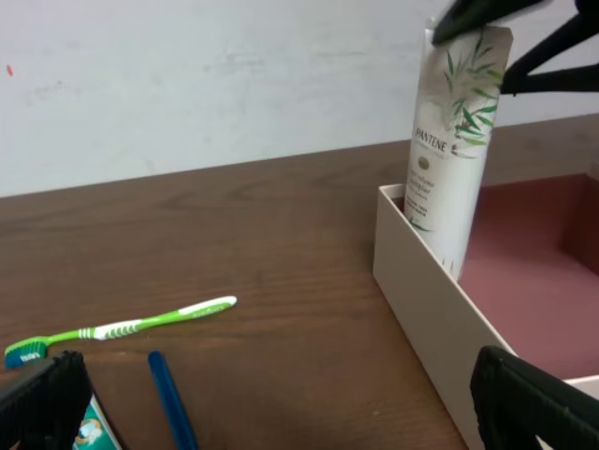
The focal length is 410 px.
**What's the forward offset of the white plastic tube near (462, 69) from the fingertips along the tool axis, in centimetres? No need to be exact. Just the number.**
18

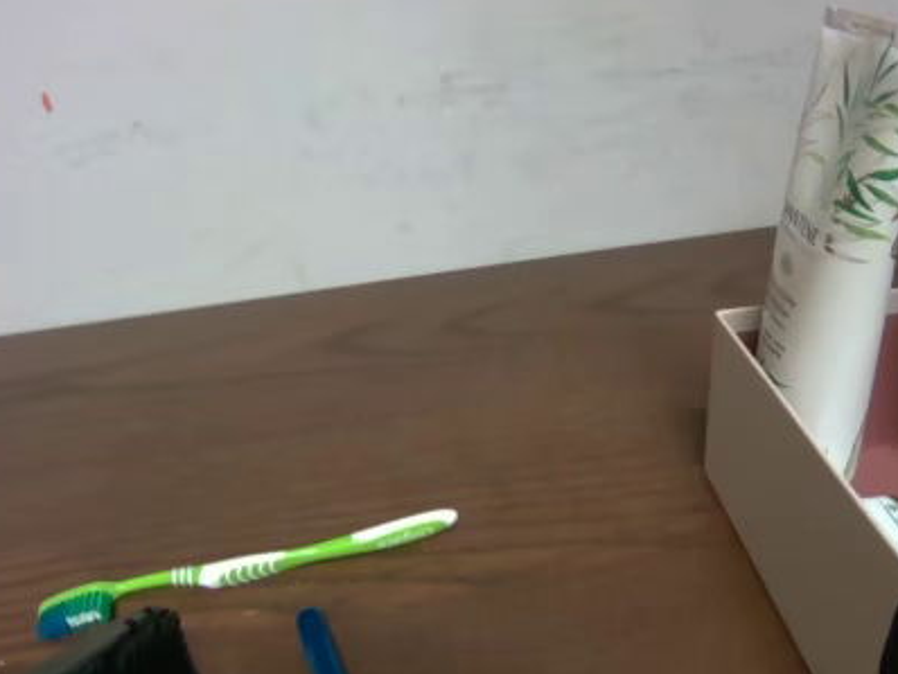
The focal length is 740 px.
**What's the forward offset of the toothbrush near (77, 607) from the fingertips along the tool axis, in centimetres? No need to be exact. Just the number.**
17

